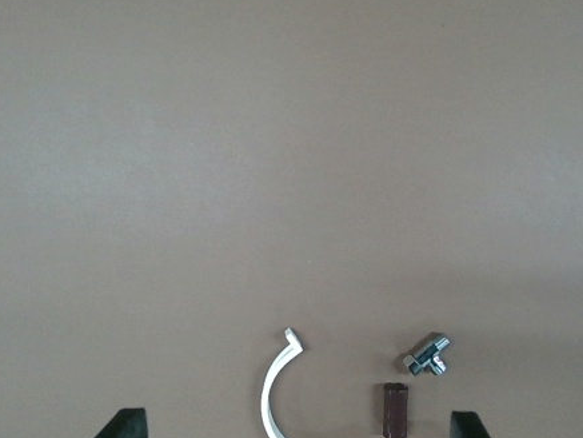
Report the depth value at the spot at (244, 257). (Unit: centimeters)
Its depth is about 61.3 cm.
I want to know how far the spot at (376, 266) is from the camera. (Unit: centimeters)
About 60.9 cm.
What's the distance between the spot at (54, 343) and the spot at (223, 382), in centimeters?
Approximately 20.3 cm.
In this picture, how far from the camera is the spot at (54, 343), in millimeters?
I'd estimate 620 mm.
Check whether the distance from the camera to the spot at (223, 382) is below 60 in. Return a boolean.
true
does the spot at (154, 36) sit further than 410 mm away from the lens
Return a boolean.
true
